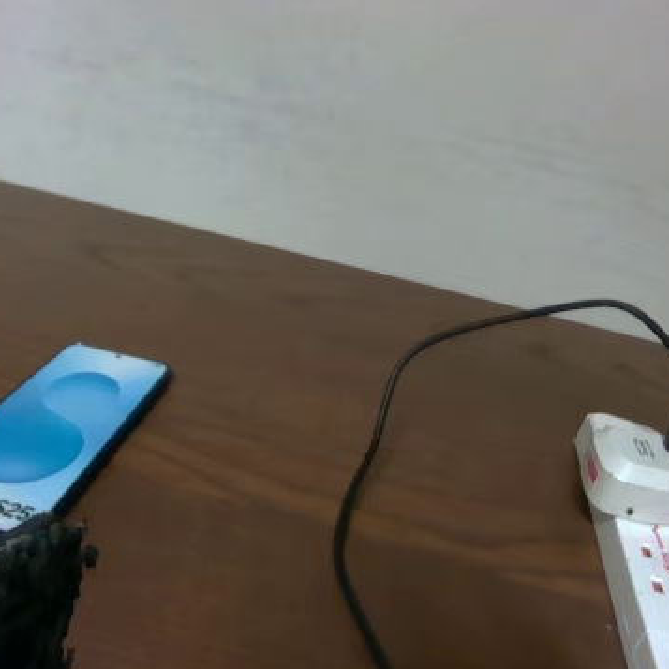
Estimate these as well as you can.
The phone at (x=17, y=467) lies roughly 28.4 centimetres from the fingertips.
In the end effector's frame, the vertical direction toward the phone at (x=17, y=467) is down.
